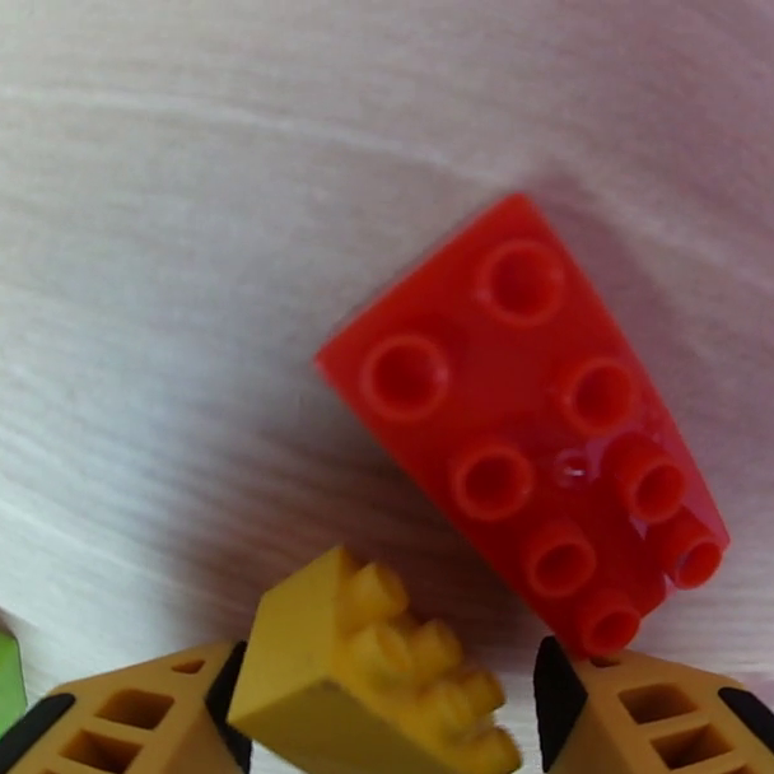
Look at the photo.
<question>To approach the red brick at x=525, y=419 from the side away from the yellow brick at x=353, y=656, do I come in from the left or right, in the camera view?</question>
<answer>right</answer>
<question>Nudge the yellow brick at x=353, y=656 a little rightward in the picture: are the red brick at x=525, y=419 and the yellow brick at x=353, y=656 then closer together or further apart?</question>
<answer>closer together</answer>
